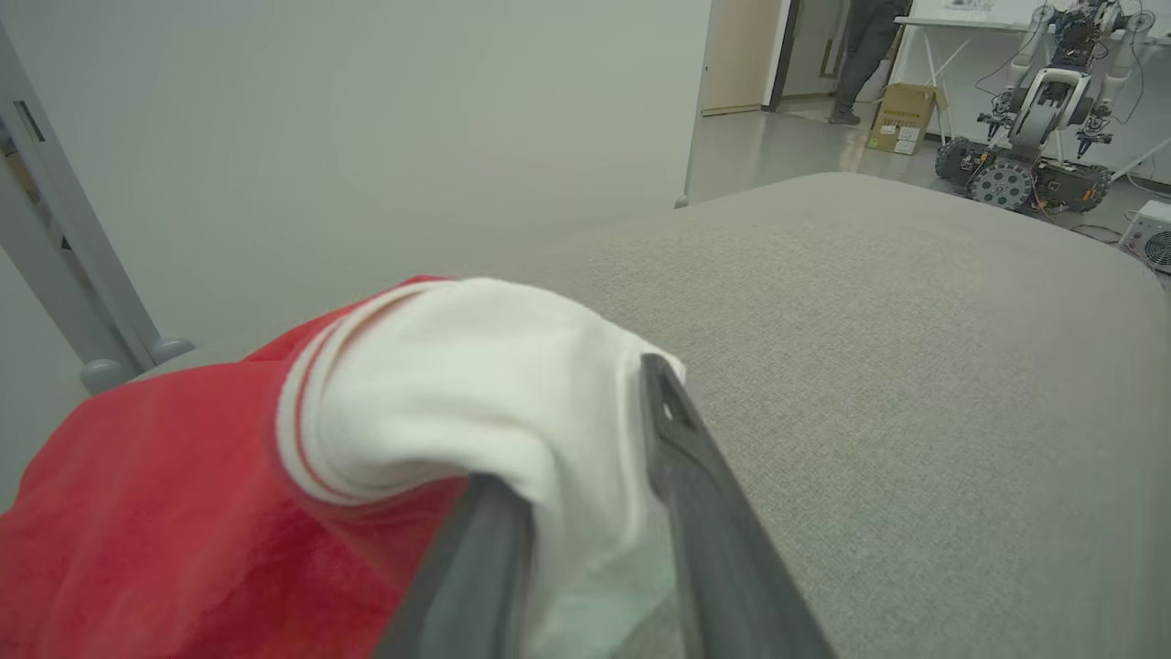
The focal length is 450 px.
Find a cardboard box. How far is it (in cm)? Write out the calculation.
Position in the image: (908, 106)
Edge pixels: (878, 109), (928, 126)
Size in pixels = √((928 − 878)² + (126 − 109)²) = 53 px
Physical size ≈ 28.0 cm
Depth = focal length × physical size ÷ size in pixels = 450 × 28.0 ÷ 53 = 237.7 cm
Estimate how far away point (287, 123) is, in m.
0.503
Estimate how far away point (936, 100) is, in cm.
242.5
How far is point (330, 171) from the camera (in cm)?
55.2
